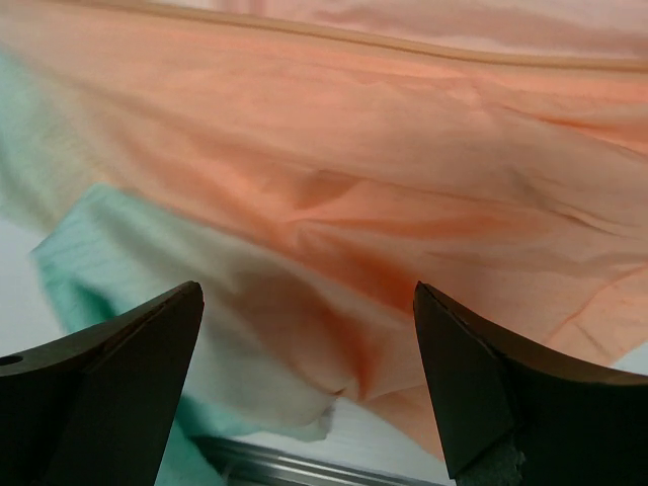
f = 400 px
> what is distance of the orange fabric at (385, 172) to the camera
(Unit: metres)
0.162 metres.
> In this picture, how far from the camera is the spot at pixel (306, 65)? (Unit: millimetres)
154 millimetres.
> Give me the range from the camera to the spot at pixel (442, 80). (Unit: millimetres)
150 millimetres.
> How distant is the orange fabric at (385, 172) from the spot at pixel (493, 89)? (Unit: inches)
2.0 inches.
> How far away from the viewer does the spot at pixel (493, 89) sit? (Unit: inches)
5.8 inches.
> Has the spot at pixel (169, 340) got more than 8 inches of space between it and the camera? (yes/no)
No.
